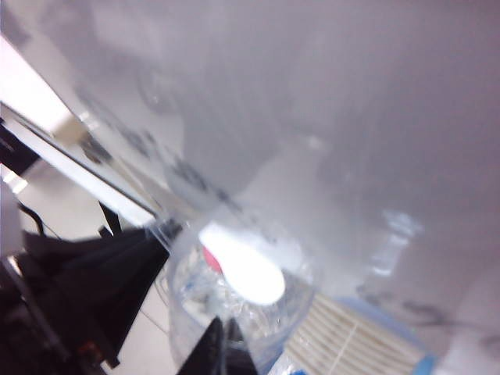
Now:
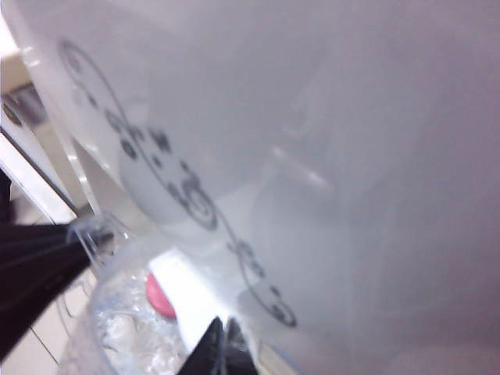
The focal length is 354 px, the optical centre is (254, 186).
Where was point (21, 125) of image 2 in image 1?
[101, 163]
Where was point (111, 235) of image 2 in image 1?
[180, 228]
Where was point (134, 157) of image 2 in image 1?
[148, 155]
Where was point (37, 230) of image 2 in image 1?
[124, 235]
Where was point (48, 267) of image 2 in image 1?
[137, 260]
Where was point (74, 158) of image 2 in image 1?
[132, 174]
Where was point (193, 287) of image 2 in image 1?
[226, 242]
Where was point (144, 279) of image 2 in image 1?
[204, 251]
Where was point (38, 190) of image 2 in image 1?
[134, 213]
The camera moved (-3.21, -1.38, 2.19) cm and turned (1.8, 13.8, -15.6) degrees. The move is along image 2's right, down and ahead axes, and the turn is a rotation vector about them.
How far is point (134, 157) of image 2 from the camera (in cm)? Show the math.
Same point in image 1: (148, 155)
Lens distortion: small
With the camera's turn undone = (148, 155) rotated by (-1.8, -13.8, 15.6) degrees = (60, 121)
Disparity in x = 60 - 134 = -74 px
Pixels from centre = 60 - 254 = -194 px
Depth = (focal length × move right - pixels from centre × move ahead) / disparity = (354 × (-3.21) - (-194) × 2.19) / (-74) = (-1136.34 - (-424.86)) / (-74) = -711.48 / (-74) = 9.6 cm
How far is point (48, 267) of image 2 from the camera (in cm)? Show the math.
Same point in image 1: (137, 260)
Lens distortion: small
With the camera's turn undone = (137, 260) rotated by (-1.8, -13.8, 15.6) degrees = (12, 230)
Disparity in y = 230 - 267 = -37 px
Pixels from centre = 230 - 186 = 44 px
Depth = (focal length × move down - pixels from centre × move ahead) / disparity = (354 × (-1.38) - 44 × 2.19) / (-37) = (-488.52 - 96.36) / (-37) = -584.88 / (-37) = 15.8 cm
